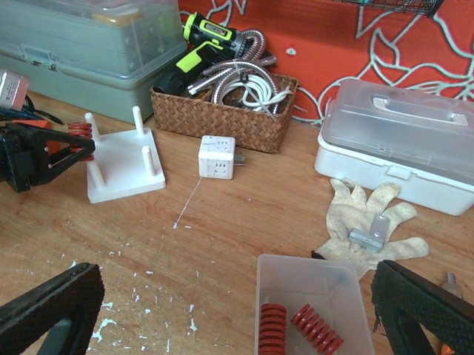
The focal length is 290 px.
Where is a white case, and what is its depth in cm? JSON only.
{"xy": [400, 144], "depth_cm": 43.1}
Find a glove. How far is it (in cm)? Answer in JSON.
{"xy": [366, 221], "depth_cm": 45.0}
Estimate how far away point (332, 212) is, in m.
0.455
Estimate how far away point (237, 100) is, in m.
0.572
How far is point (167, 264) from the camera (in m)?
0.384
